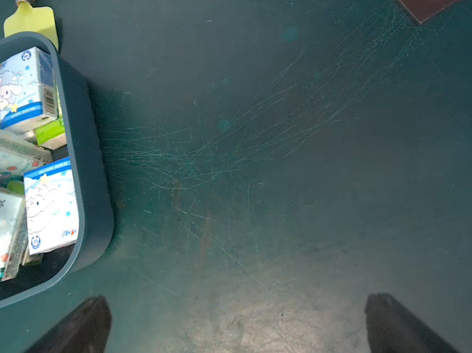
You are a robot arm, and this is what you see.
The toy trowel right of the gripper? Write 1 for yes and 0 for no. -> 0
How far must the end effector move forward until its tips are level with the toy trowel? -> 34.5 centimeters
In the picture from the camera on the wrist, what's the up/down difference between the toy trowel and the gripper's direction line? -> up 7.7 centimeters
